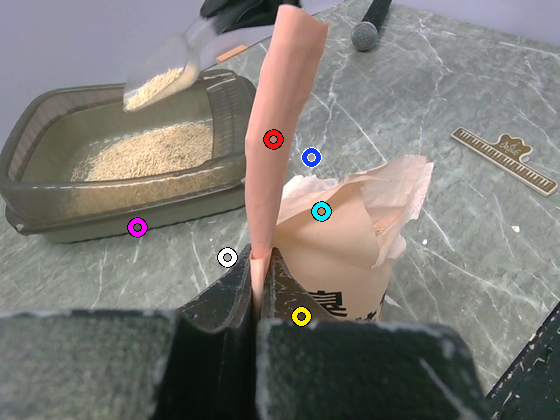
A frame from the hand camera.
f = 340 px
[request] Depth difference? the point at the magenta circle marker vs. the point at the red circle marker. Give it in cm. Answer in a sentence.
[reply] The point at the magenta circle marker is more remote from the camera than the point at the red circle marker by 37 cm.
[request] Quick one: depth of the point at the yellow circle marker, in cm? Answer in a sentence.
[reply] The point at the yellow circle marker has a depth from the camera of 8 cm.
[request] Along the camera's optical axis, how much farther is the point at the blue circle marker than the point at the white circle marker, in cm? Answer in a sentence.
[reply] Along the optical axis, the point at the blue circle marker is offset behind the point at the white circle marker by 9 cm.
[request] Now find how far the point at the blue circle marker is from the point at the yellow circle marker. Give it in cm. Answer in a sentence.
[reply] The direct distance between the point at the yellow circle marker and the point at the blue circle marker works out to 46 cm.
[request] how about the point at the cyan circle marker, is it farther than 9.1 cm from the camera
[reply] Yes.
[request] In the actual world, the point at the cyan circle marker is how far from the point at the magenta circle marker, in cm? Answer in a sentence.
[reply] From the point at the cyan circle marker to the point at the magenta circle marker it is 37 cm.
